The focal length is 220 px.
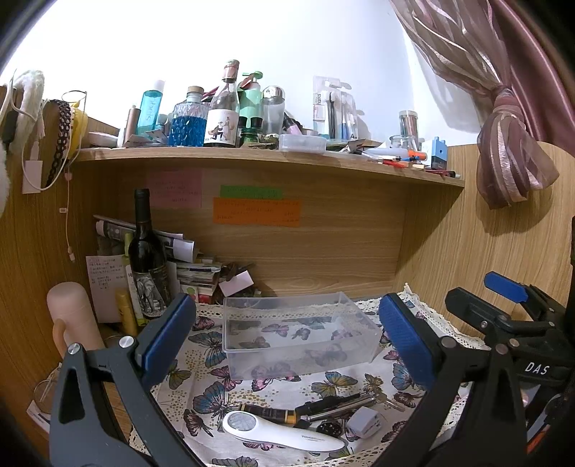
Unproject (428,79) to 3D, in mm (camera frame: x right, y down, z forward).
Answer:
(429, -463, 446)

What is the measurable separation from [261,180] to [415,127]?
42.7cm

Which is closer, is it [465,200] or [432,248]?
[465,200]

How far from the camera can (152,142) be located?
0.28m

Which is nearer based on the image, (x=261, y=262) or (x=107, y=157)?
(x=107, y=157)

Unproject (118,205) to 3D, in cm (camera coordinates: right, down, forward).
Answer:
(-42.4, -6.8, 43.2)

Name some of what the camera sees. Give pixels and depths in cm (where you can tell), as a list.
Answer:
- white plug adapter (363,422)
- pink flask (74,316)
- butterfly-print cloth (216,363): 31.3 cm
- empty clear plastic box (298,332)
- gold band (290,416)
- cluttered wooden shelf (270,158): 28.5 cm

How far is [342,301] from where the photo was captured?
0.46 metres

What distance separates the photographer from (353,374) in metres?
0.31

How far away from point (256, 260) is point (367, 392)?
0.38 meters

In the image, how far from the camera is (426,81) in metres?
0.46

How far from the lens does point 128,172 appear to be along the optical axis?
424mm

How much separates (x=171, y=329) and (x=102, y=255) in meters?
0.43

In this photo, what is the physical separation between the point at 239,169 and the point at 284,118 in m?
0.16

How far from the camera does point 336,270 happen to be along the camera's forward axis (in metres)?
0.58

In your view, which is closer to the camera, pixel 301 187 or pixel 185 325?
pixel 185 325

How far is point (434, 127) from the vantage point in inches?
18.71

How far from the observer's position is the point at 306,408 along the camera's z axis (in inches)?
8.79
